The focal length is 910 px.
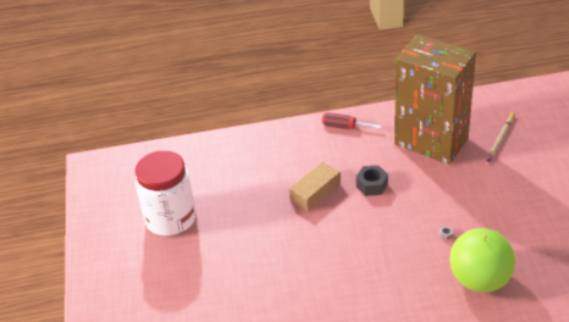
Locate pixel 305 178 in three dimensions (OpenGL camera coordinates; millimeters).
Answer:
(29, -24, -1242)

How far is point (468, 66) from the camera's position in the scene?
119.5 cm

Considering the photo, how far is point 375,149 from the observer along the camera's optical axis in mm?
1310

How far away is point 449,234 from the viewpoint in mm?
1174

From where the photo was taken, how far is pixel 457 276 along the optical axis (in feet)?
3.60

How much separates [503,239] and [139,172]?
0.46m

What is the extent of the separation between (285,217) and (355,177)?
11.2 cm

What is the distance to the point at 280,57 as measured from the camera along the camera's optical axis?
9.382 ft

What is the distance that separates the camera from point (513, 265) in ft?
3.56

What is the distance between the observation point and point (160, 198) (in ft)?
3.81

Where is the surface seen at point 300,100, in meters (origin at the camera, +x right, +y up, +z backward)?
(0.049, 0.180, -2.703)

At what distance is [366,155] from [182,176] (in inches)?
11.19

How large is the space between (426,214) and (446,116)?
0.13 meters

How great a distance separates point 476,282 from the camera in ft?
3.54

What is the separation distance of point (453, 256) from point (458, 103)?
0.23 meters

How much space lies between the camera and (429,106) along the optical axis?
4.023 feet

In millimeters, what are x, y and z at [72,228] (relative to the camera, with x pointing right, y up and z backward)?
(-287, -91, -1238)

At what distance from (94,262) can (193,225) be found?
0.14m
